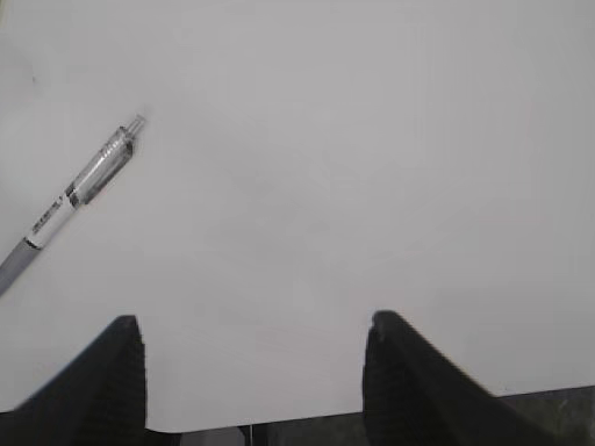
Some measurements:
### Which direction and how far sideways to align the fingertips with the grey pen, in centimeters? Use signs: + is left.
10.7

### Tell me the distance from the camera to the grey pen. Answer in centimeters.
32.7

